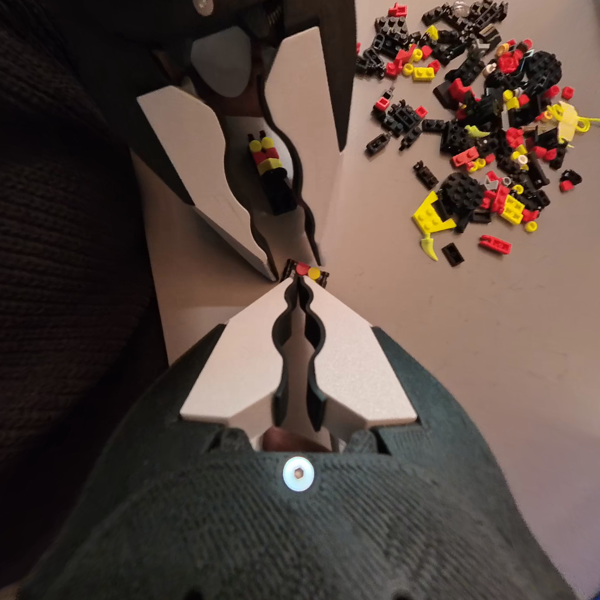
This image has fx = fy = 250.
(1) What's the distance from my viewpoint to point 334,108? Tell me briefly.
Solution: 102 mm from the camera.
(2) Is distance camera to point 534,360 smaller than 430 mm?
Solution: Yes.
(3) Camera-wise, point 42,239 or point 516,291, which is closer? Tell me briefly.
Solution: Closer: point 42,239
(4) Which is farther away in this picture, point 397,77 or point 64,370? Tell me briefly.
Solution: Point 397,77 is the more distant one.
